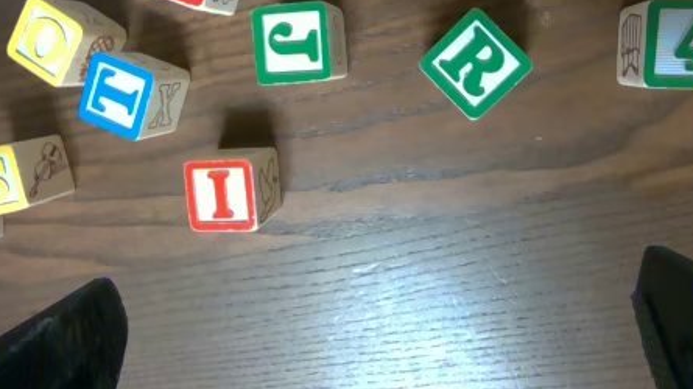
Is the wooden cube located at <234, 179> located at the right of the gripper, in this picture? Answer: no
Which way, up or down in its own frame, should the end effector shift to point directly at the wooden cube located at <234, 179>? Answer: down
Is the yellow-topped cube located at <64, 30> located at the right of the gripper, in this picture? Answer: no
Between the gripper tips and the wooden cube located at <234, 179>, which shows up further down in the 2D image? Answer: the gripper tips
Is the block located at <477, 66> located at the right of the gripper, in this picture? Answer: yes
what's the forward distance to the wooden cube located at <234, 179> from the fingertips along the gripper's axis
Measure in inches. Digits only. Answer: 4.0
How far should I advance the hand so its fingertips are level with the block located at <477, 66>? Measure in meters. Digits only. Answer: 0.102
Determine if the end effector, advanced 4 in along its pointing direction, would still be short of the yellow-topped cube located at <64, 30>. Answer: yes
